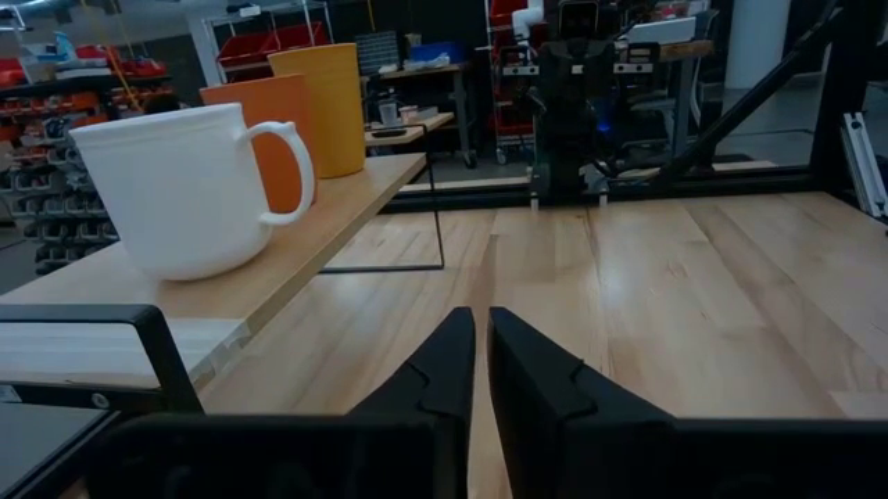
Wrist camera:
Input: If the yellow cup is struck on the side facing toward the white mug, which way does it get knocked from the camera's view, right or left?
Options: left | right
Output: right
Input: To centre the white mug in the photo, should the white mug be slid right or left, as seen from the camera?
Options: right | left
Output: right
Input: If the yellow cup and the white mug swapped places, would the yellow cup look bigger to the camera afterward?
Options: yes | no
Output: yes
